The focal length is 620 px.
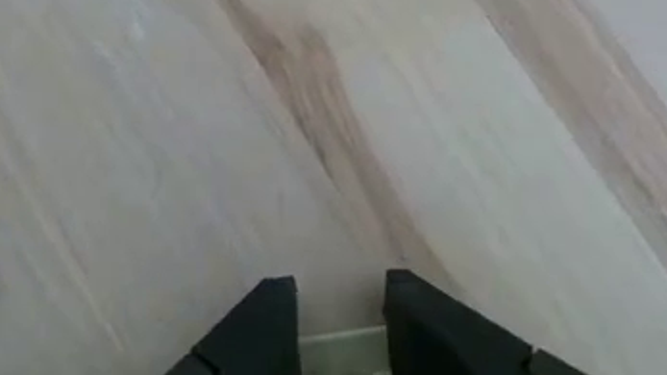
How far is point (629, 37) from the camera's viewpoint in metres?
0.124

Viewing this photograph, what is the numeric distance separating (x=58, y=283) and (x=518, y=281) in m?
0.076

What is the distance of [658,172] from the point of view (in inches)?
4.69

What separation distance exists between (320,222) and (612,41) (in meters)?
0.067

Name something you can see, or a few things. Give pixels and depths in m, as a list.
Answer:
- small yellowish binder clip (343, 364): 0.102 m

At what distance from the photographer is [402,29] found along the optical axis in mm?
115

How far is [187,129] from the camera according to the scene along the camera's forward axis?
4.08 inches

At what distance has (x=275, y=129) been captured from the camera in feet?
0.349

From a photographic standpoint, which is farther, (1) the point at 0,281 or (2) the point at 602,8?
(2) the point at 602,8

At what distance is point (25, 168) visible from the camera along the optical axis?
97 mm

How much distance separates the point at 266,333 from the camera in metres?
0.080

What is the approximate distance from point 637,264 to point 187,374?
0.084 m

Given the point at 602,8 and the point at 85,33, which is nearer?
the point at 85,33

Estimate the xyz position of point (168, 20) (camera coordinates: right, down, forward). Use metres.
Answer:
(-0.029, -0.029, 0.107)

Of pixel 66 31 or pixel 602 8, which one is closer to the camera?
pixel 66 31

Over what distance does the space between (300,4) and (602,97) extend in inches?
2.30

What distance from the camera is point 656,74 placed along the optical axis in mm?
123

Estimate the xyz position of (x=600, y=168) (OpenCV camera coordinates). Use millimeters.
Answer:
(48, -4, 117)
